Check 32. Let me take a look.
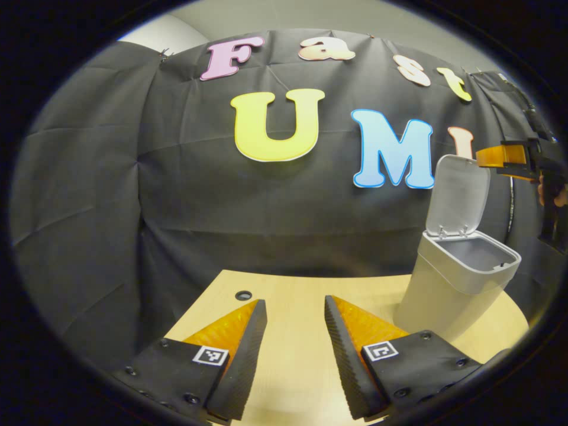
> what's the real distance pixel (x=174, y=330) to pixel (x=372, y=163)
93.7 cm
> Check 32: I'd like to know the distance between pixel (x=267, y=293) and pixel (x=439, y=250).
57.9 cm
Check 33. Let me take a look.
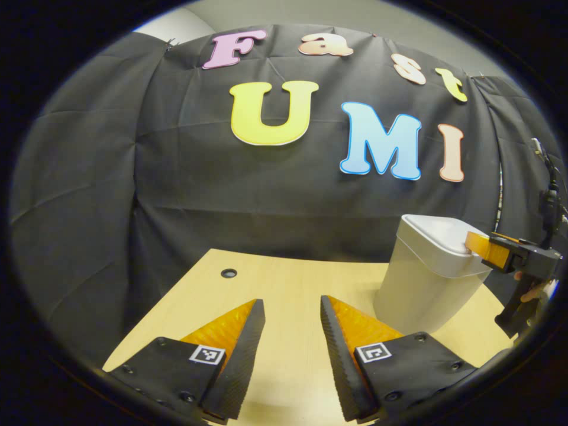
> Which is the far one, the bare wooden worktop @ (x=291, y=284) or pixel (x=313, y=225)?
pixel (x=313, y=225)
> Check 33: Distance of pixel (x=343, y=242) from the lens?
70.5 cm
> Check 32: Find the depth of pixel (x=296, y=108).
59.8 cm
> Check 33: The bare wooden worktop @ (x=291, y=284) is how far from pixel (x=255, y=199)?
35.5 cm
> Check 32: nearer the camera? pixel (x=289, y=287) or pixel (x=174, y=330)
pixel (x=174, y=330)
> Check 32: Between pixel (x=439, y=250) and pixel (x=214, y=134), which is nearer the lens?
pixel (x=439, y=250)
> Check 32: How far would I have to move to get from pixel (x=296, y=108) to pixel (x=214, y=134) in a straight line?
32.9 cm
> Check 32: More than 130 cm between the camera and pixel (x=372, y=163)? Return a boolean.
false
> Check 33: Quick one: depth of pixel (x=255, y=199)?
67.2 cm
